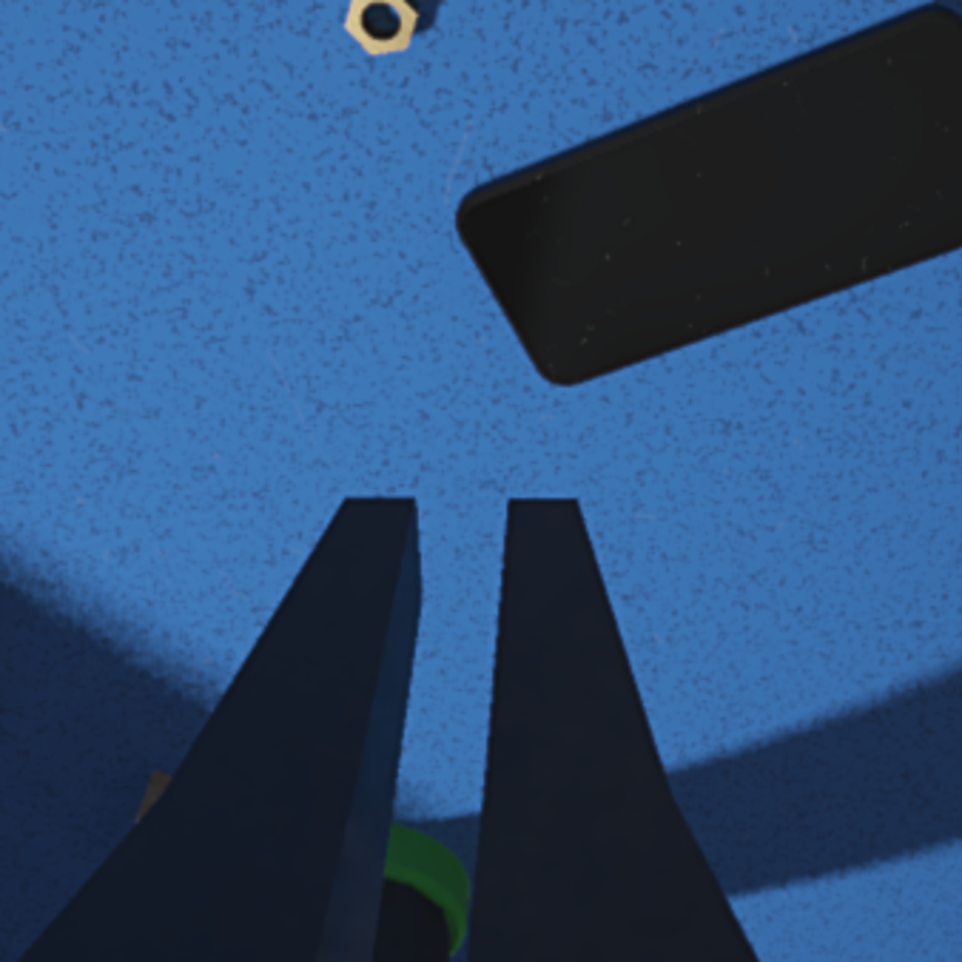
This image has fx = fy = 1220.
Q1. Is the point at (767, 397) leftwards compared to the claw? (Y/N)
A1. N.

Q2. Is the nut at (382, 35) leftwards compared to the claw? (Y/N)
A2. Y.

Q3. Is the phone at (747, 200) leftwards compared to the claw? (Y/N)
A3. N.

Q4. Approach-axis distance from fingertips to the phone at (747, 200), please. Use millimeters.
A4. 209 mm.

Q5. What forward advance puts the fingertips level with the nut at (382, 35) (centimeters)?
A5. 21.2 cm.

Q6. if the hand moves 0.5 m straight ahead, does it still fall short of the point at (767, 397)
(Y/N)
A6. N.

